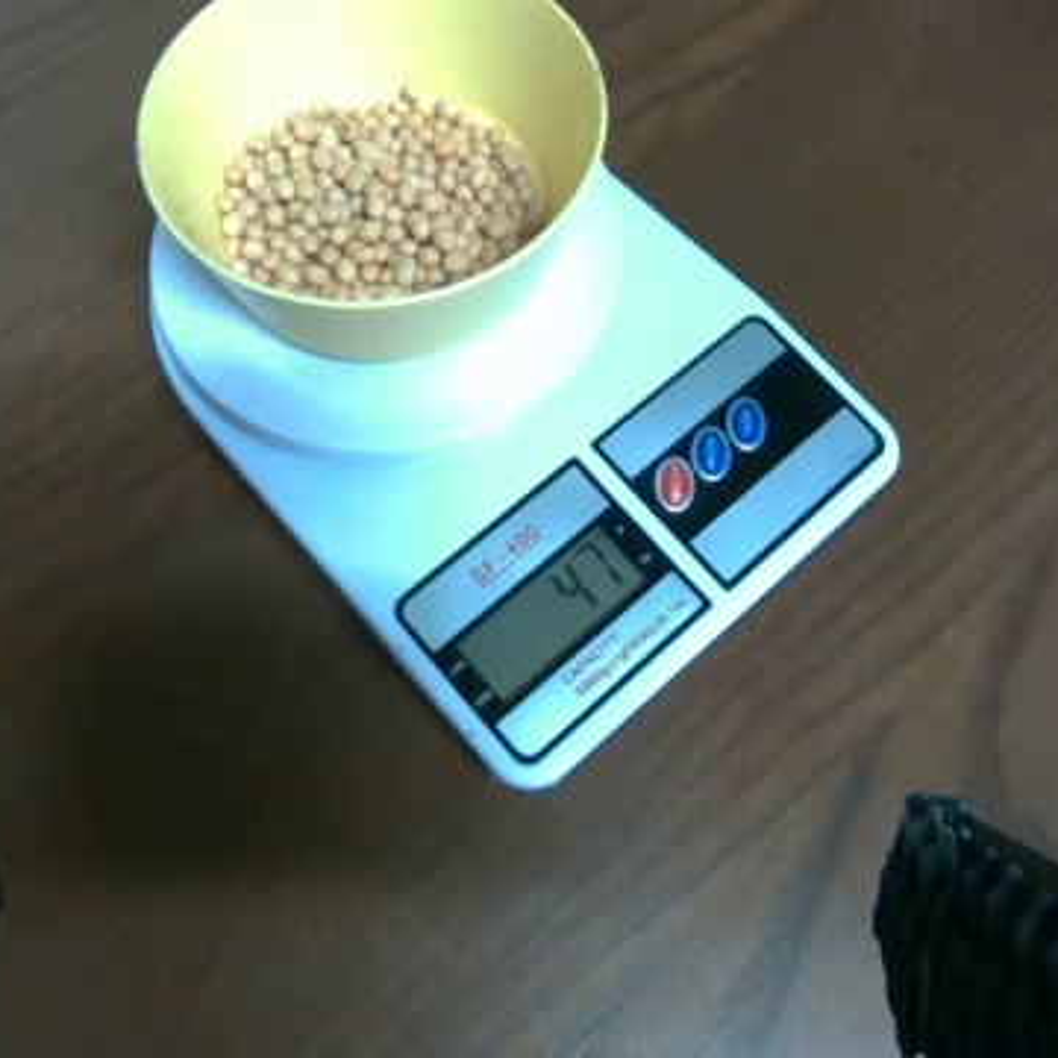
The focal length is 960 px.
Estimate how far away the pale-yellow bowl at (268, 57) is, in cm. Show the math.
Actual size ≈ 11.2 cm
Edges: (145, 180), (586, 180)
Apparent size = 586 − 145 = 441 px
Depth = focal length × actual size ÷ apparent size = 960 × 11.2 ÷ 441 = 24.4 cm
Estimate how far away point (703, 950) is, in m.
0.238
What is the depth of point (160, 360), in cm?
28.5
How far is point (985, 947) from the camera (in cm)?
7.9
